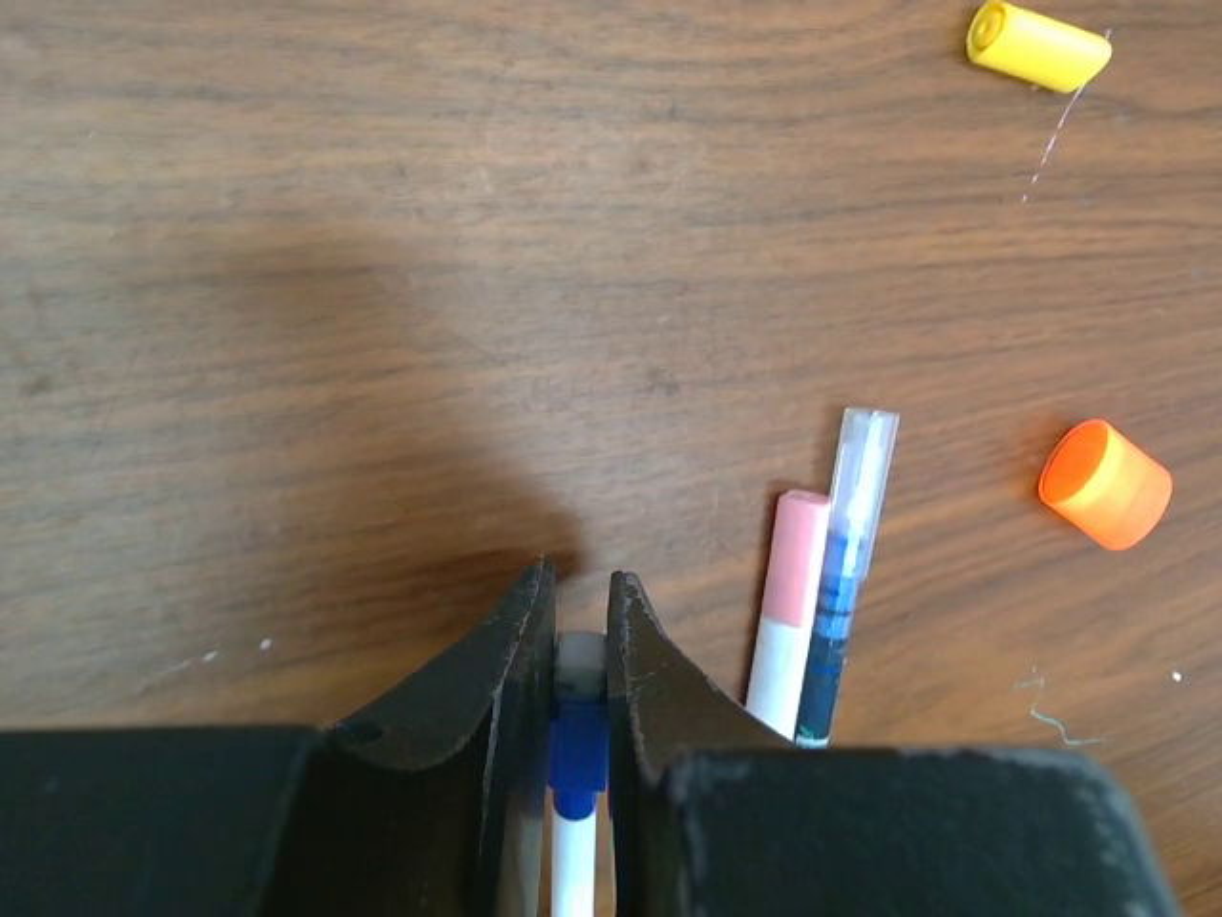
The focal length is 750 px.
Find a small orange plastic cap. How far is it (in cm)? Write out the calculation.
Position in the image: (1106, 482)
Edges: (1054, 447), (1156, 524)
Size in pixels = √((1156 - 1054)² + (524 - 447)²) = 128 px
True size ≈ 3.5 cm
Distance = focal length · true size / size in pixels = 750 · 3.5 / 128 = 20.5 cm
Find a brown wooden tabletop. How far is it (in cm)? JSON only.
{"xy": [380, 230], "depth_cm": 13.2}
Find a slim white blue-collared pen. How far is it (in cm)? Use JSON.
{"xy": [573, 856], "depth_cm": 15.4}
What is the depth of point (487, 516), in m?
0.15
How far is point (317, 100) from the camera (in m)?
0.12
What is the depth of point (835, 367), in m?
0.17
